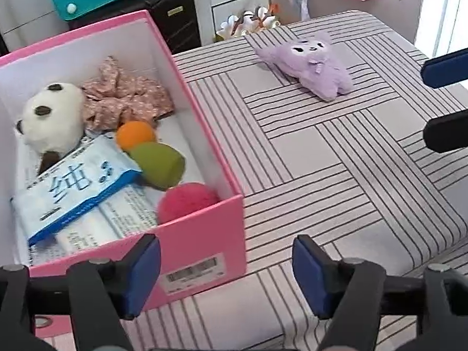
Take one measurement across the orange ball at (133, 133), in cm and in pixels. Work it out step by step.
True span ≈ 3.9 cm
Edges: (116, 141), (151, 127)
Span in pixels = sqrt((151 - 116)^2 + (141 - 127)^2) = 38 px
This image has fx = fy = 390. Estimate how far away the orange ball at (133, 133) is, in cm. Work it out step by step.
Depth = focal length * true span / span in pixels = 390 * 3.9 / 38 = 40.0 cm
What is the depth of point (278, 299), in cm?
29.3
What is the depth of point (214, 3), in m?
1.344
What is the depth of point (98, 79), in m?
0.443
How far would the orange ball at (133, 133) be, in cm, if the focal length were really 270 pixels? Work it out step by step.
Depth = focal length * true span / span in pixels = 270 * 3.9 / 38 = 27.7 cm
